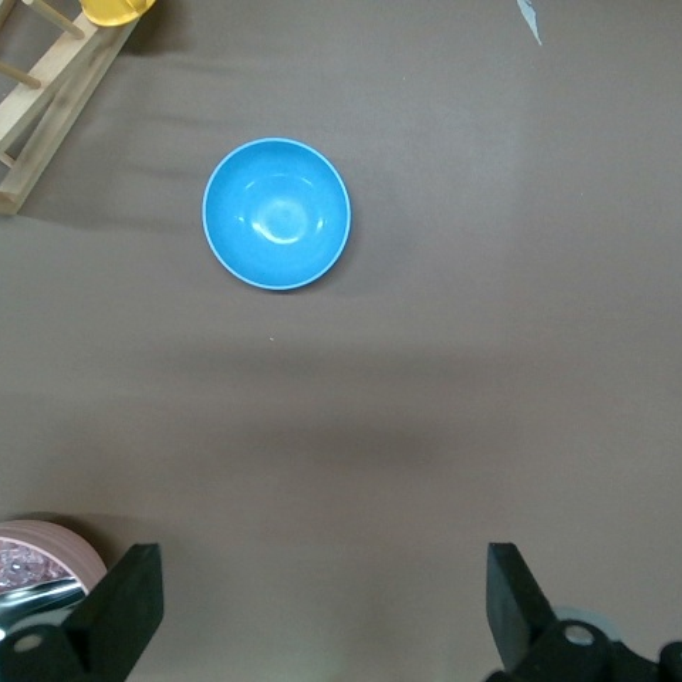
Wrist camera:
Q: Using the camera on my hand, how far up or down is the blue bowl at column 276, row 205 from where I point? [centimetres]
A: Approximately 16.7 centimeters up.
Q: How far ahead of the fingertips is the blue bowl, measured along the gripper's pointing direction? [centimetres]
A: Around 38.8 centimeters forward.
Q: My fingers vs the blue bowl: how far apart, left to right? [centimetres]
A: Best guess: 7.3 centimeters to the left.
